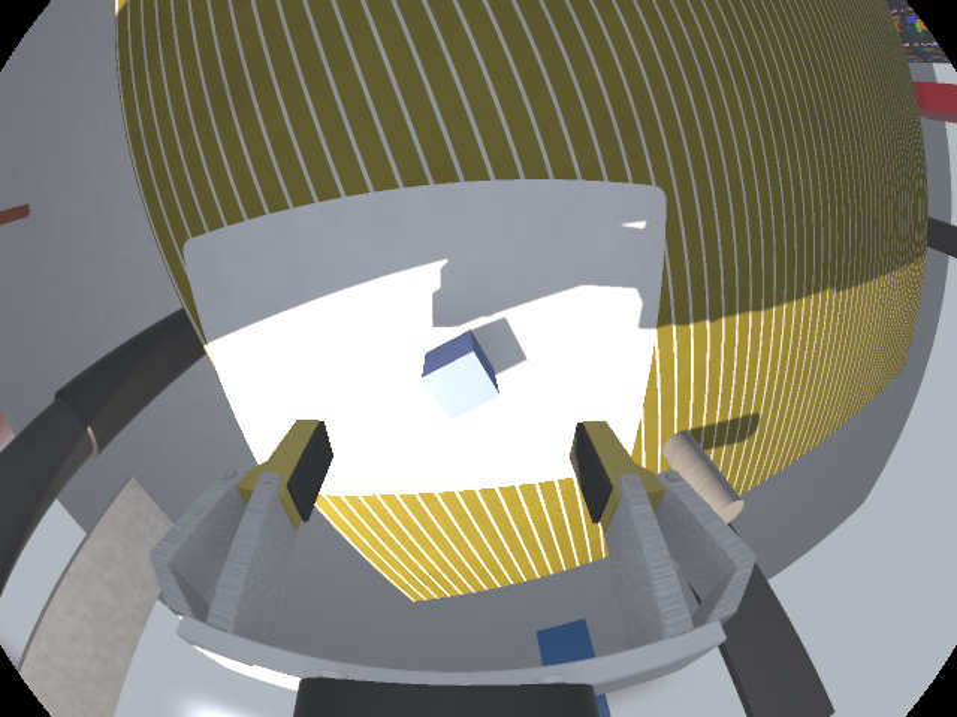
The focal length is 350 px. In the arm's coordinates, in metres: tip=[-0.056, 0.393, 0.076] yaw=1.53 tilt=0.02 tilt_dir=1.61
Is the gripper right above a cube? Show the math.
Cube: pixel (459, 375)
Where the gripper would land: (450, 372)
Offset right in the picture ~ 0.005 m
Offset up in the picture ~ -0.003 m
Picture right, in the arm's axes = (cos(yaw), sin(yaw)) = (cos(1.53), sin(1.53)) = (0.041, 0.999)
Picture up, in the arm's axes = (-sin(yaw), cos(yaw)) = (-0.999, 0.041)
Move = offset right * picture right + offset up * picture up = 0.005 * (0.041, 0.999) + (-0.003) * (-0.999, 0.041) = (0.003, 0.005) m
Target = tip + move = (-0.056, 0.393) + (0.003, 0.005) = (-0.053, 0.398) m
Length of the move = sqrt(0.003**2 + 0.005**2) = 0.006 m
Lined up (within 0.02 m)? 0.006 < 0.02, so yes
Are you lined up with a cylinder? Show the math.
Cylinder: pixel (702, 475)
Where the gripper would land: (450, 372)
Offset right in the picture ~ 0.178 m
Offset up in the picture ~ -0.080 m
Picture right, in the arm's axes = (cos(yaw), sin(yaw)) = (cos(1.53), sin(1.53)) = (0.041, 0.999)
Picture up, in the arm's axes = (-sin(yaw), cos(yaw)) = (-0.999, 0.041)
Move = offset right * picture right + offset up * picture up = 0.178 * (0.041, 0.999) + (-0.080) * (-0.999, 0.041) = (0.087, 0.175) m
Target = tip + move = (-0.056, 0.393) + (0.087, 0.175) = (0.031, 0.568) m
Length of the move = sqrt(0.087**2 + 0.175**2) = 0.195 m
Lined up (within 0.02 m)? 0.195 >= 0.02, so no
